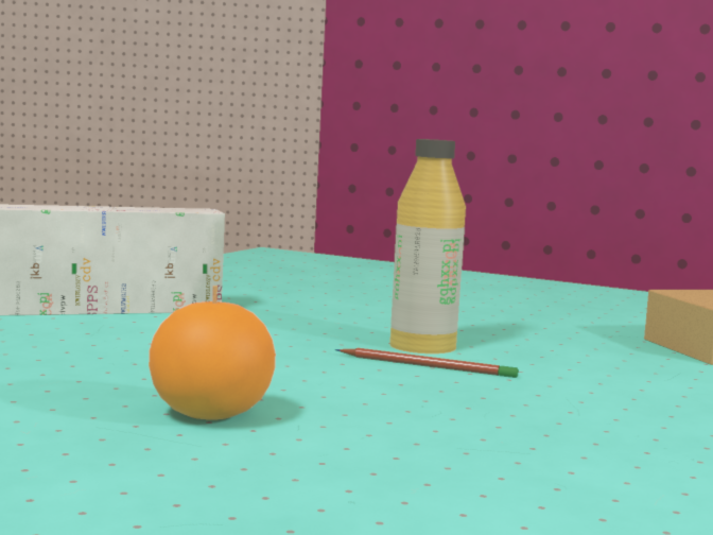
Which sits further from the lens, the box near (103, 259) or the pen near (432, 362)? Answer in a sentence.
The box is the farther one.
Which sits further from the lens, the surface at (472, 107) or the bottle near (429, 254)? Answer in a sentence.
The surface at (472, 107) is the farther one.
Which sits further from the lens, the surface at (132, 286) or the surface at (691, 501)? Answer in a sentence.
The surface at (132, 286) is the farther one.
